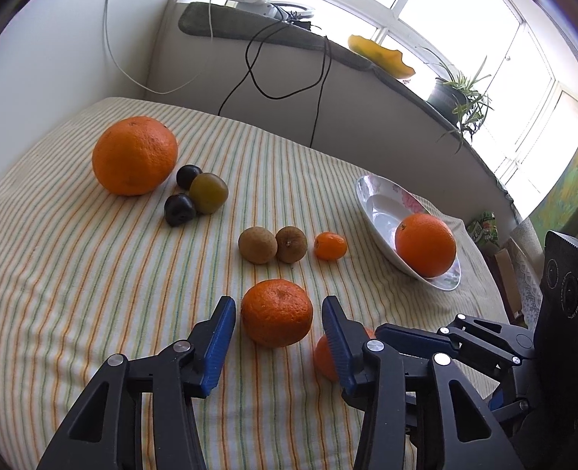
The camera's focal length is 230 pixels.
Measured from the camera, the closer of the spot at x=473, y=300 and the tiny mandarin seen at x=331, y=247 is the tiny mandarin seen at x=331, y=247.
When the spot at x=403, y=89 and the plate seen at x=380, y=210 are compared by camera distance, the farther is the spot at x=403, y=89.
The spot at x=445, y=179 has a depth from the camera of 0.61 meters.
Checking the spot at x=197, y=208 against the spot at x=200, y=54, the one with less depth is the spot at x=197, y=208.
The depth at the spot at x=280, y=198 is 0.23 meters.
